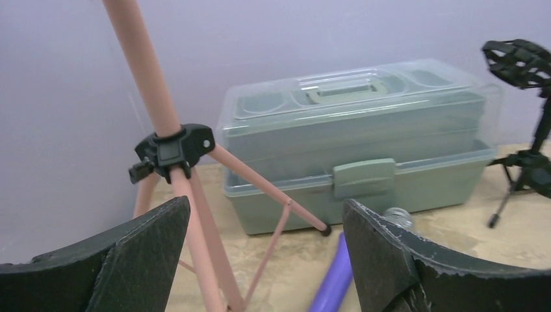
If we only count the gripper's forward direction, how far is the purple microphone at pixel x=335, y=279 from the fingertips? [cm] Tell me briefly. Approx. 4.5 centimeters.
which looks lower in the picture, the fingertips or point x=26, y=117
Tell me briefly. The fingertips are lower in the picture.
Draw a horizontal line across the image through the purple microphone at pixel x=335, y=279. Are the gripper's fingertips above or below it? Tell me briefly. The gripper's fingertips appear above the purple microphone at pixel x=335, y=279 in the image.
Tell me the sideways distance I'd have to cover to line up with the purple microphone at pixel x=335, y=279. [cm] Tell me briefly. Something like 8.1 centimeters to the right.
